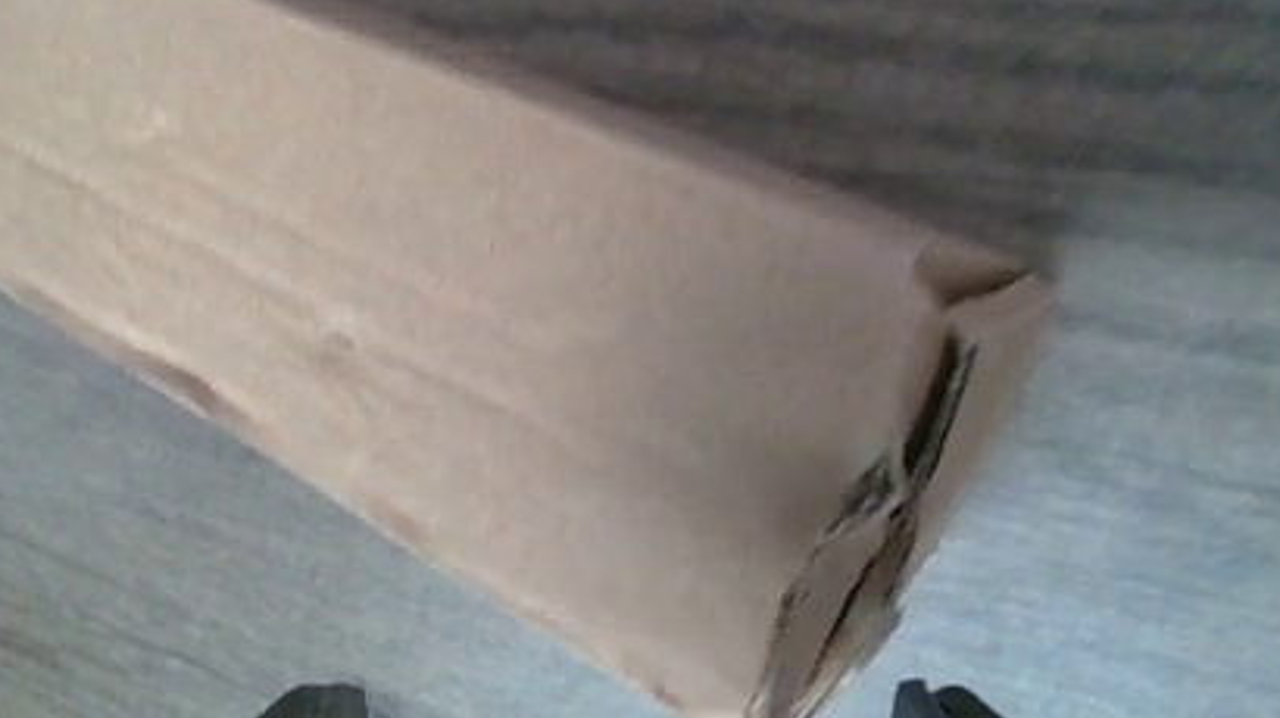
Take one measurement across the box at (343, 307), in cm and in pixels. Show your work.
Physical size: about 5.3 cm
Endpoints: (282, 464), (446, 45)
Apparent size = sqrt((446 - 282)^2 + (464 - 45)^2) = 450 px
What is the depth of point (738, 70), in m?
0.217
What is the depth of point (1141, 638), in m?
0.195
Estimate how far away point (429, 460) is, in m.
0.137
